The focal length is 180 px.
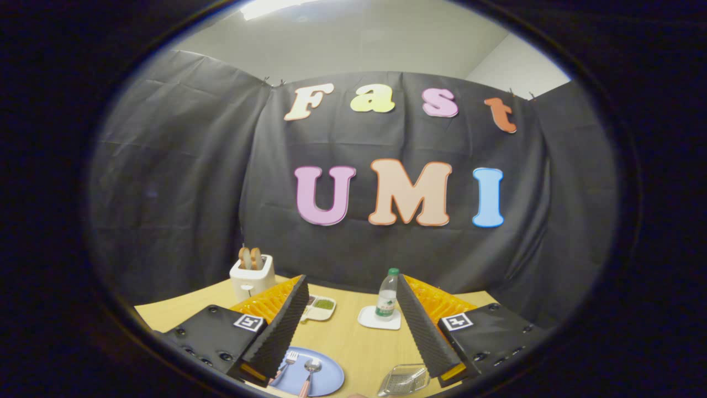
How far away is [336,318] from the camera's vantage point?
47.7 cm

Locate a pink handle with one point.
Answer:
(309,373)

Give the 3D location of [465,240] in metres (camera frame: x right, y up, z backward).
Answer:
(0.457, -0.168, -0.658)

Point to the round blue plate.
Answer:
(330, 381)

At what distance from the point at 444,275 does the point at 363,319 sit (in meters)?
0.415

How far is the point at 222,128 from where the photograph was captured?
2.524 feet

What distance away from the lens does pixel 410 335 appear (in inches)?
15.05

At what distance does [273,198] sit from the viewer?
2.900ft

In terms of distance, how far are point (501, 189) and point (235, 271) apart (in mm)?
1096

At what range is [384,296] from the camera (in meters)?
0.475

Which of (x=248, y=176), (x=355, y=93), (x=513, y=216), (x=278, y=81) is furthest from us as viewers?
(x=278, y=81)

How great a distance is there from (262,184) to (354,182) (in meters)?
0.532

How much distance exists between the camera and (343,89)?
866 millimetres

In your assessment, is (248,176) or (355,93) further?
(248,176)

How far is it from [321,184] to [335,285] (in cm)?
55.3

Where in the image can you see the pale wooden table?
(353,345)

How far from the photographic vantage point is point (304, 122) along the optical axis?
2.923ft

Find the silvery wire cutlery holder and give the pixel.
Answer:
(405, 380)

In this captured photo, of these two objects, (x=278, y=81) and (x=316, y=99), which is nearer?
(x=316, y=99)

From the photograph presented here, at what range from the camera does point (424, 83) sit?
76.9cm

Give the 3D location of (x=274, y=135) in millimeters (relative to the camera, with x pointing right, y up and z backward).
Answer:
(-502, 485, -927)

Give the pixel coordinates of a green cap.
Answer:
[394,272]
